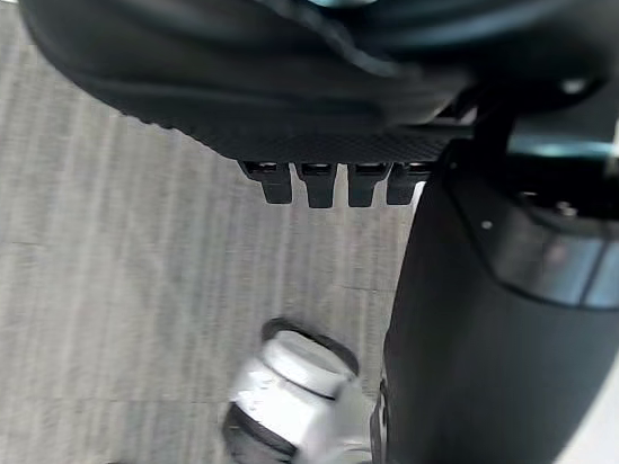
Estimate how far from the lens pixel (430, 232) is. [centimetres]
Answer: 6.1 cm
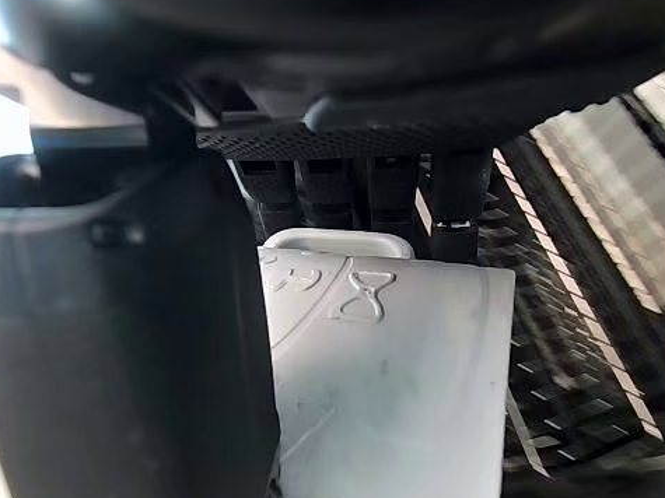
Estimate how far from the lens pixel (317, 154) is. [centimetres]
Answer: 9.0 cm
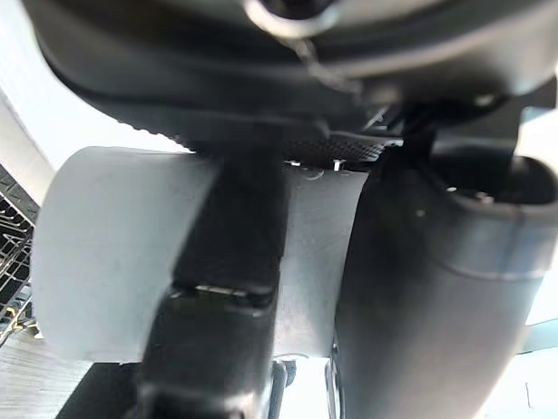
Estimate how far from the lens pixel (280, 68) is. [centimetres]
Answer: 4.6 cm
